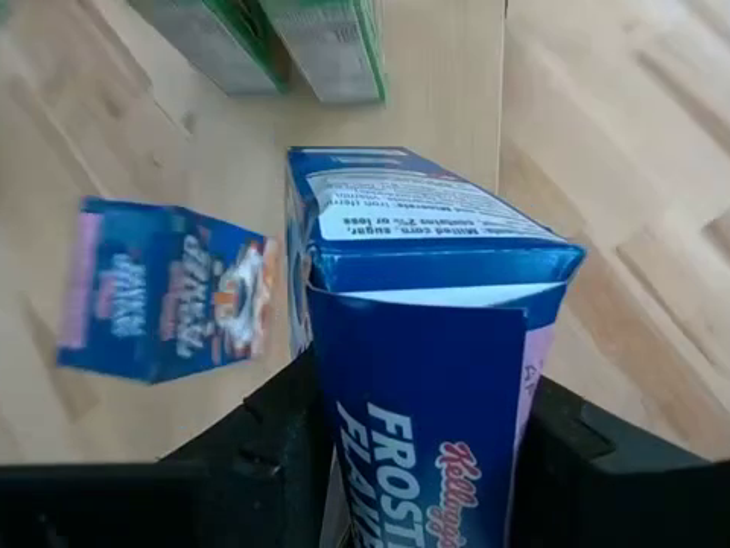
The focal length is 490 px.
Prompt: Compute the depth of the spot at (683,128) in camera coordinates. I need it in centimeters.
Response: 31.5

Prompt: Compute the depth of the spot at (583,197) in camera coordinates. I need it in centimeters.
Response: 32.4

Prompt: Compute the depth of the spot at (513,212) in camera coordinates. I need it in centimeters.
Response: 8.3

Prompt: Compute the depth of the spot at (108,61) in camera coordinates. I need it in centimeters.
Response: 39.7

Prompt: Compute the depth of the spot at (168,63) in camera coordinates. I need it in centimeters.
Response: 38.6

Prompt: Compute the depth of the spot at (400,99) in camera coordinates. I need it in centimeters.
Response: 30.3

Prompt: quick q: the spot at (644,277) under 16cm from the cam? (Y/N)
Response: N

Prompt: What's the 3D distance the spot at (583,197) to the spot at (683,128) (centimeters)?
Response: 7.4

